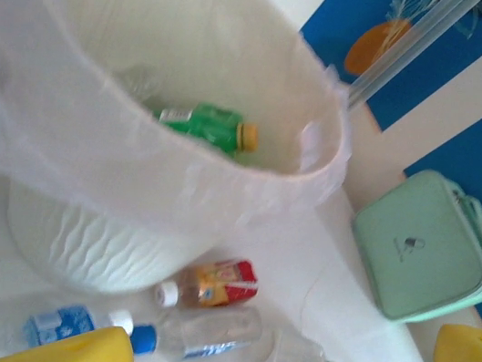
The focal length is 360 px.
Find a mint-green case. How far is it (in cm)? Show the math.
Location: (425, 239)
Endpoints: (405, 181), (448, 312)
Span in the image = √((448 - 405)² + (312 - 181)²) = 138 px
Physical span ≈ 26.0 cm
Distance = focal length · physical span / span in the image = 360 · 26.0 / 138 = 67.8 cm
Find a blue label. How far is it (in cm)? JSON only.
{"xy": [48, 327], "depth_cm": 31.8}
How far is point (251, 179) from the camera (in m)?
0.221
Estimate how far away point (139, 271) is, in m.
0.353
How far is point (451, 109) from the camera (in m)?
0.763
